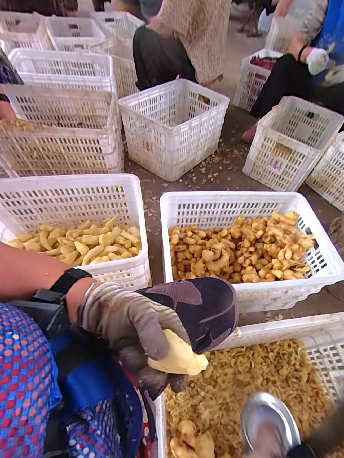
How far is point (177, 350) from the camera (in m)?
0.21
